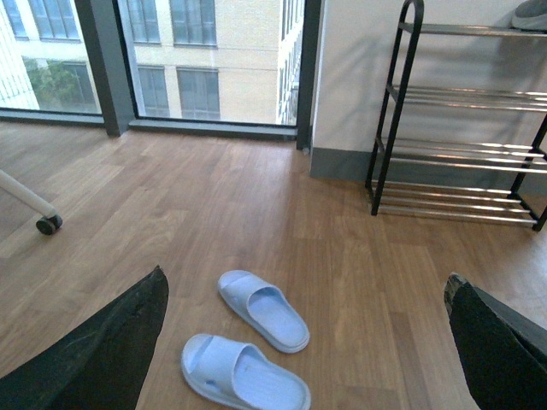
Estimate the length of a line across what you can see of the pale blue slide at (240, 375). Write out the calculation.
True span ~ 22.3 cm
Edge pixels: (181, 360), (309, 393)
Span in pixels = sqrt((309 - 181)**2 + (393 - 360)**2) = 132 px
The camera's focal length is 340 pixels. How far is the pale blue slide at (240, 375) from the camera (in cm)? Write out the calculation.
Distance = focal length * true span / span in pixels = 340 * 22.3 / 132 = 57.4 cm
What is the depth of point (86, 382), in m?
0.065
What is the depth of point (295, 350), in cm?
64.0
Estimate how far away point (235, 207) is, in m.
1.062
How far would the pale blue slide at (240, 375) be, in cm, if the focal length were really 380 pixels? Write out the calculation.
Distance = focal length * true span / span in pixels = 380 * 22.3 / 132 = 64.2 cm
